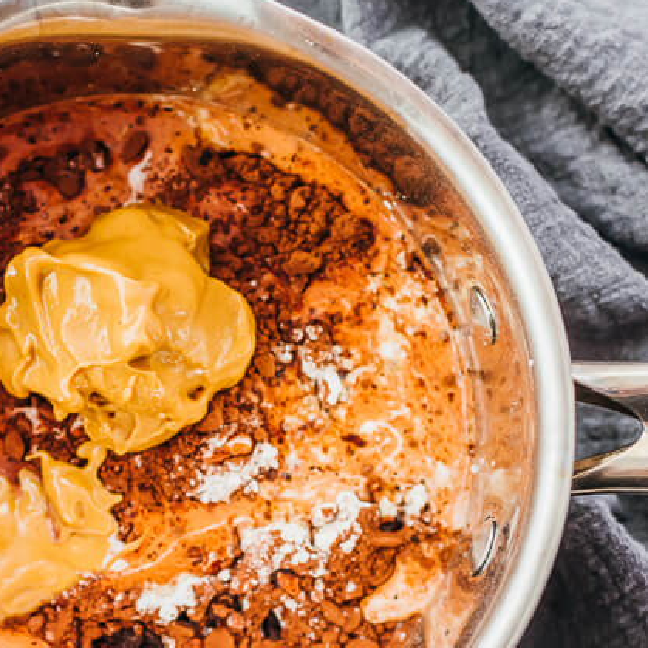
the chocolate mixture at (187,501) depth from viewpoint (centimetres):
32
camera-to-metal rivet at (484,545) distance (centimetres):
31
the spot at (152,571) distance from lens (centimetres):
32
